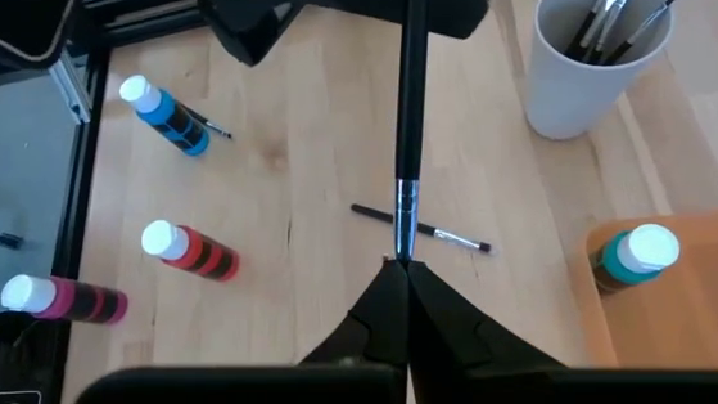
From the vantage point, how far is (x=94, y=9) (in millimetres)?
529

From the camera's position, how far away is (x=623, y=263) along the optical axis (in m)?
0.26

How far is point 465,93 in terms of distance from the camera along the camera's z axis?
0.42 metres

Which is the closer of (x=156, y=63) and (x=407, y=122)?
(x=407, y=122)

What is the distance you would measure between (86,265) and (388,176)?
0.33 m

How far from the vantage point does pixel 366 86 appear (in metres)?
0.44

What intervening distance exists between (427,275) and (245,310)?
0.32 meters

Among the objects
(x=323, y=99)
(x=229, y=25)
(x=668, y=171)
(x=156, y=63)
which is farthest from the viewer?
(x=156, y=63)

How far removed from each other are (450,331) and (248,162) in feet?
1.31

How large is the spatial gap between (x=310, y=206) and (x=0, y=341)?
0.983 feet

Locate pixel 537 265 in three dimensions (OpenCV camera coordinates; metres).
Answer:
(0.150, 0.053, 0.345)

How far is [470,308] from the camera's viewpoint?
7.7 cm

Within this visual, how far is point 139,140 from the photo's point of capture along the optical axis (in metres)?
0.48

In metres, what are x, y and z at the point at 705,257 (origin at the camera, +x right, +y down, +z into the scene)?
(0.274, 0.044, 0.320)

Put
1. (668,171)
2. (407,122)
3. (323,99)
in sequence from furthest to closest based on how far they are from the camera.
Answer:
(323,99) → (668,171) → (407,122)

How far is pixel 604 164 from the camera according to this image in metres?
0.36

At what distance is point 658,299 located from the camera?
0.32 meters

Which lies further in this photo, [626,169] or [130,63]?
[130,63]

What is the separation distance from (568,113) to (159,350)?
0.41 m

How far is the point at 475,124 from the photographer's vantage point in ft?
1.32

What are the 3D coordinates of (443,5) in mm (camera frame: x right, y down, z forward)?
(22, -51, 108)

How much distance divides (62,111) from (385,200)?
0.42 meters

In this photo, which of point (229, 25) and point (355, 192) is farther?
point (355, 192)
